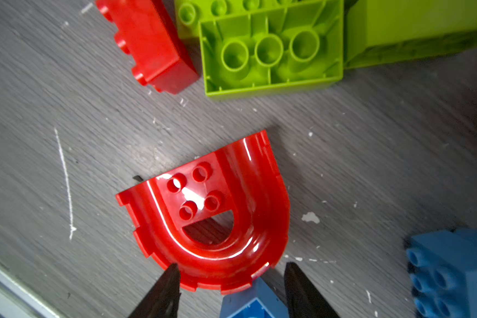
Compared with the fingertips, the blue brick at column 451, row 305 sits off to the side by 0.11 m right.
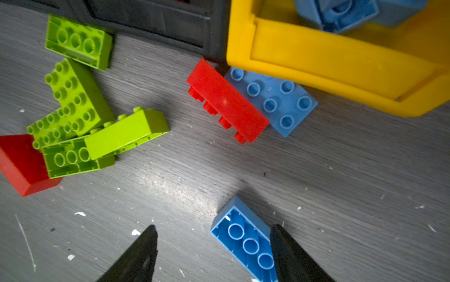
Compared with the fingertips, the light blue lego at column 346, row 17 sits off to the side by 0.08 m right.
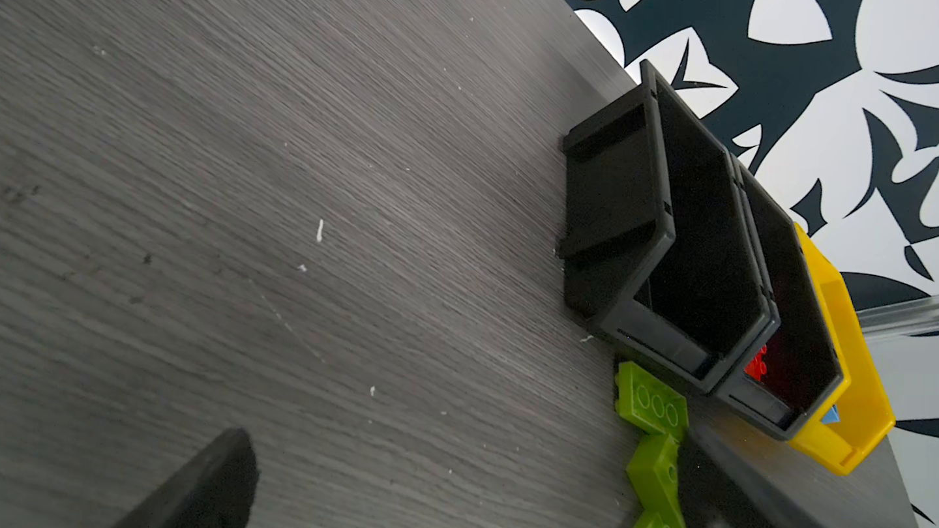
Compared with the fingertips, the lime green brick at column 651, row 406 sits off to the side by 0.13 m right.
